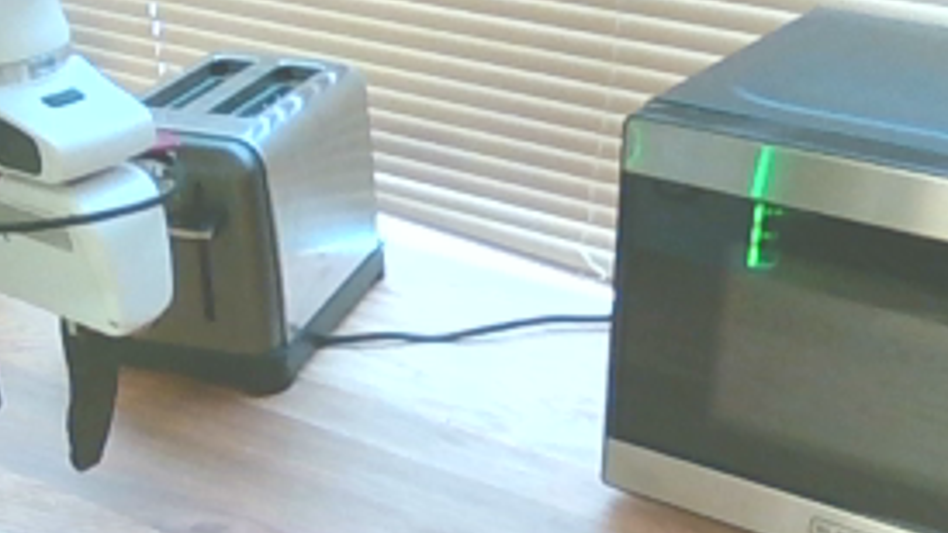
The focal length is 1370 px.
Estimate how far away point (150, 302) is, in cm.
65.8
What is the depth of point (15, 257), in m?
0.675
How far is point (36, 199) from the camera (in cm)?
63.2
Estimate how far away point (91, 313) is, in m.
0.659
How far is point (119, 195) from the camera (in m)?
0.634
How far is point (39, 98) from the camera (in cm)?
62.9
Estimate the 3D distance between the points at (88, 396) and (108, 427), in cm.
3.2
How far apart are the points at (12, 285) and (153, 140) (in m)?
0.110
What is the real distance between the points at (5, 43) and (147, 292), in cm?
12.7
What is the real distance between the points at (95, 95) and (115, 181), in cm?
4.5
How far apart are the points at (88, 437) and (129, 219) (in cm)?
13.9
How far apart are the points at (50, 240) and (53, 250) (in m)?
0.005
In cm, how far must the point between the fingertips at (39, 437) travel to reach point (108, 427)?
5.6
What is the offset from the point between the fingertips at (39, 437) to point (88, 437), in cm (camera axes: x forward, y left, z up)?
-4.1, -3.9, 0.1
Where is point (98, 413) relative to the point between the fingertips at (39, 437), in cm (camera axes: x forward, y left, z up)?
-4.3, -4.5, 1.3
